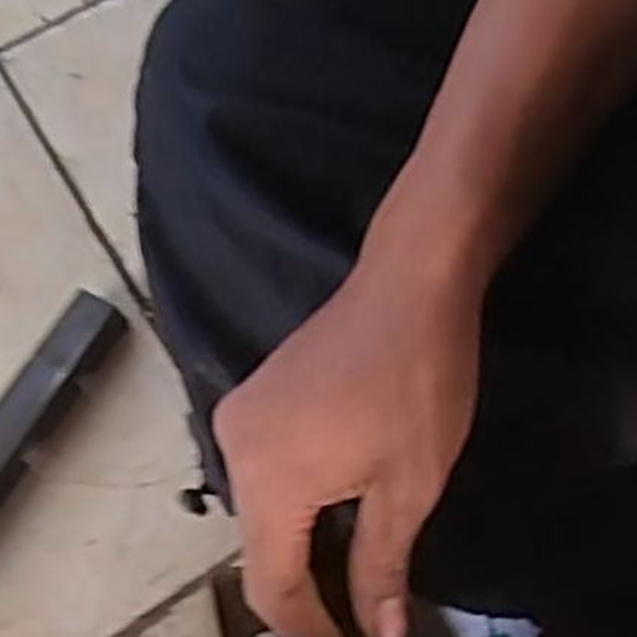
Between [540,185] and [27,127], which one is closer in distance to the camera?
[540,185]

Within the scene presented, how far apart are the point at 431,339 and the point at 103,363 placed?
0.325 meters

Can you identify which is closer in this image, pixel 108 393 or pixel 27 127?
pixel 108 393

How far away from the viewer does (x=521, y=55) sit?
1.234ft

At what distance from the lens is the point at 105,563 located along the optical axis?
597mm

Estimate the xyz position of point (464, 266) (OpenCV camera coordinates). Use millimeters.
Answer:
(52, -19, 364)

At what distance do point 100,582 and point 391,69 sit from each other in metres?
0.334

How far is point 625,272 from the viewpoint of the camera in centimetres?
45.5

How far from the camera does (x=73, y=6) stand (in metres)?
0.750

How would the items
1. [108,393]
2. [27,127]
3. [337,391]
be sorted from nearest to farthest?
[337,391]
[108,393]
[27,127]

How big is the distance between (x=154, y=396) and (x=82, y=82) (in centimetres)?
24.3

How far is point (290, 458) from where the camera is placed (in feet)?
1.194

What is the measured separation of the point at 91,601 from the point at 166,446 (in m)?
0.089

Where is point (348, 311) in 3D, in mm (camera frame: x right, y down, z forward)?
(11, -4, 379)

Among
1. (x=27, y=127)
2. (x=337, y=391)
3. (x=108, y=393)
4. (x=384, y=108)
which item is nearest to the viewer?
(x=337, y=391)

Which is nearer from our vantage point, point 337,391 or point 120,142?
point 337,391

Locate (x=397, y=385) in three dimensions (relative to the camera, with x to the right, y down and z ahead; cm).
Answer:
(2.7, 2.2, 36.1)

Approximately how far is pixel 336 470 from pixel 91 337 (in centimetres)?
29.8

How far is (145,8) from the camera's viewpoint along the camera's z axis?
2.443 feet

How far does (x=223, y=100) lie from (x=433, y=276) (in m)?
0.121

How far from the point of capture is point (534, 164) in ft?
1.261

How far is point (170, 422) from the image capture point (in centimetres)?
62.7

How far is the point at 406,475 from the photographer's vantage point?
36.9 centimetres
